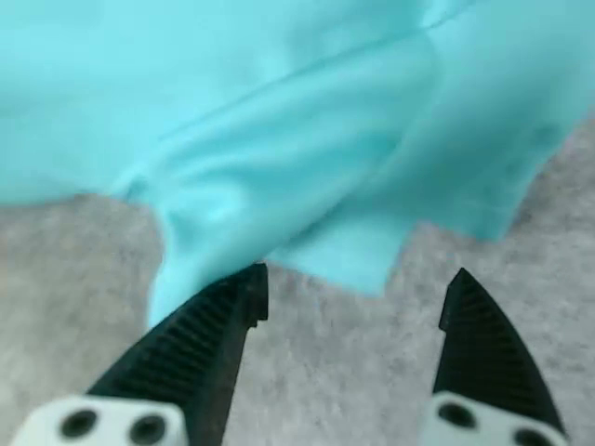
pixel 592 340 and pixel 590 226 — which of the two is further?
pixel 592 340

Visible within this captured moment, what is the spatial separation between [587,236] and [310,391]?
4.56 inches

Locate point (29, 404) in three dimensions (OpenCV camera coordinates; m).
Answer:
(-0.115, 0.082, 0.185)

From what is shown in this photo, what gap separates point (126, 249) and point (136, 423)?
0.076m

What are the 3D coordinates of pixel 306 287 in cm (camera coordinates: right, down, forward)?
(0.5, 2.4, 14.6)

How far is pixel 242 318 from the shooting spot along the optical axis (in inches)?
4.48

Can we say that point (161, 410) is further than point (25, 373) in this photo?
No

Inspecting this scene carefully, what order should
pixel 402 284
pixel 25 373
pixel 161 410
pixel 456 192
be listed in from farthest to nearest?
pixel 25 373 → pixel 402 284 → pixel 456 192 → pixel 161 410

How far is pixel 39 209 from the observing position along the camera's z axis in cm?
13.2

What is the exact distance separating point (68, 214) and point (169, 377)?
0.239ft

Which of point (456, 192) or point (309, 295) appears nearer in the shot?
point (456, 192)

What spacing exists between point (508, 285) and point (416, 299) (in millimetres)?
30

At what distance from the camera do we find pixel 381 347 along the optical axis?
6.33 inches

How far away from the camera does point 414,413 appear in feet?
0.594

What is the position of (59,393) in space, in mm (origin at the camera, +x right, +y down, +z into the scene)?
(-99, 75, 180)

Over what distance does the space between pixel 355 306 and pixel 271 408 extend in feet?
0.221

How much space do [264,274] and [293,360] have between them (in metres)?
0.055

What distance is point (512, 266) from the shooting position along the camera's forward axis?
0.455 ft

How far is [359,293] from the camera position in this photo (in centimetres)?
14.7

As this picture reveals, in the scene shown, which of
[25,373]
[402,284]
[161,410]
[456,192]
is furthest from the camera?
[25,373]

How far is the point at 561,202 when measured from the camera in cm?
12.6

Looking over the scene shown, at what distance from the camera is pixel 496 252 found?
136mm

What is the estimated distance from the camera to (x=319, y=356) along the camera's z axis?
164 mm
